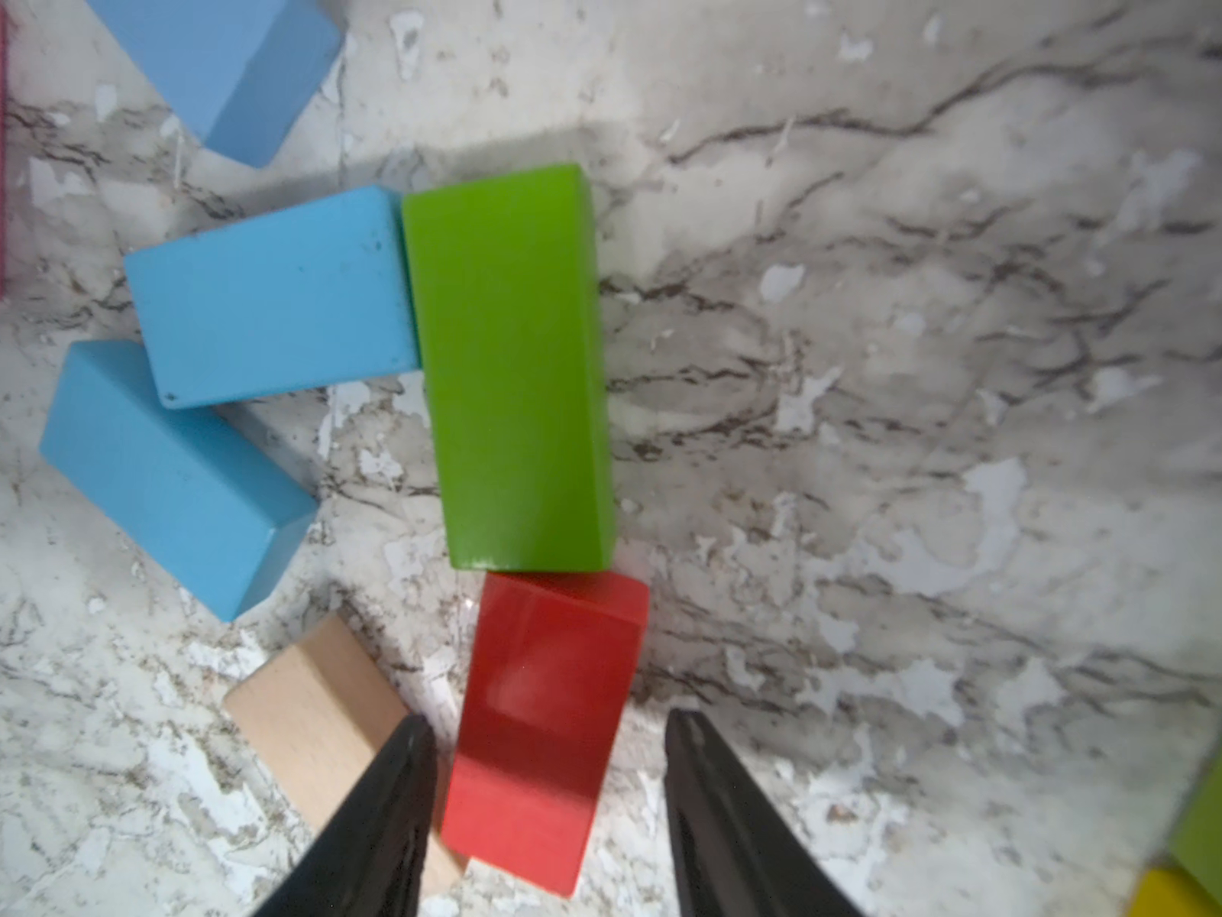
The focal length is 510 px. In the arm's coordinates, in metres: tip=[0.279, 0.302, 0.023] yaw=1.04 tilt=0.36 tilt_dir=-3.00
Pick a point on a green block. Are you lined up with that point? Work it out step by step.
Green block: at (510, 364)
Where the gripper would land: (542, 748)
Gap right in the picture ≈ -0.005 m
Gap up in the picture ≈ 0.066 m
Picture right, in the arm's axes = (cos(yaw), sin(yaw)) = (cos(1.04), sin(1.04)) = (0.506, 0.862)
Picture up, in the arm's axes = (-sin(yaw), cos(yaw)) = (-0.862, 0.506)
Move = gap right · picture right + gap up · picture up = -0.005 · (0.506, 0.862) + 0.066 · (-0.862, 0.506) = (-0.059, 0.029) m
Goal = tip + move = (0.279, 0.302) + (-0.059, 0.029) = (0.220, 0.331) m
Length of the move = √((-0.059)² + 0.029²) = 0.066 m
Lined up (within 0.02 m)? 0.066 ≥ 0.02, so no
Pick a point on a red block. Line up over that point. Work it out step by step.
Red block: at (548, 659)
Where the gripper would land: (542, 748)
Gap right in the picture ≈ 0.002 m
Gap up in the picture ≈ 0.017 m
Picture right, in the arm's axes = (cos(yaw), sin(yaw)) = (cos(1.04), sin(1.04)) = (0.506, 0.862)
Picture up, in the arm's axes = (-sin(yaw), cos(yaw)) = (-0.862, 0.506)
Move = gap right · picture right + gap up · picture up = 0.002 · (0.506, 0.862) + 0.017 · (-0.862, 0.506) = (-0.014, 0.010) m
Goal = tip + move = (0.279, 0.302) + (-0.014, 0.010) = (0.265, 0.312) m
Length of the move = √((-0.014)² + 0.010²) = 0.017 m
Already lined up (within 0.02 m)? 0.017 < 0.02, so yes
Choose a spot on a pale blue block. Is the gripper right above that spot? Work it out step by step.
Pale blue block: at (231, 63)
Where the gripper would land: (542, 748)
Gap right in the picture ≈ -0.052 m
Gap up in the picture ≈ 0.111 m
Picture right, in the arm's axes = (cos(yaw), sin(yaw)) = (cos(1.04), sin(1.04)) = (0.506, 0.862)
Picture up, in the arm's axes = (-sin(yaw), cos(yaw)) = (-0.862, 0.506)
Move = gap right · picture right + gap up · picture up = -0.052 · (0.506, 0.862) + 0.111 · (-0.862, 0.506) = (-0.122, 0.011) m
Goal = tip + move = (0.279, 0.302) + (-0.122, 0.011) = (0.157, 0.313) m
Length of the move = √((-0.122)² + 0.011²) = 0.122 m
Lined up (within 0.02 m)? 0.122 ≥ 0.02, so no
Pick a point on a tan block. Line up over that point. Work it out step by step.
Tan block: at (311, 708)
Where the gripper would land: (542, 748)
Gap right in the picture ≈ -0.050 m
Gap up in the picture ≈ -0.003 m
Picture right, in the arm's axes = (cos(yaw), sin(yaw)) = (cos(1.04), sin(1.04)) = (0.506, 0.862)
Picture up, in the arm's axes = (-sin(yaw), cos(yaw)) = (-0.862, 0.506)
Move = gap right · picture right + gap up · picture up = -0.050 · (0.506, 0.862) + (-0.003) · (-0.862, 0.506) = (-0.023, -0.045) m
Goal = tip + move = (0.279, 0.302) + (-0.023, -0.045) = (0.256, 0.257) m
Length of the move = √((-0.023)² + (-0.045)²) = 0.051 m
Already lined up (within 0.02 m)? 0.051 ≥ 0.02, so no
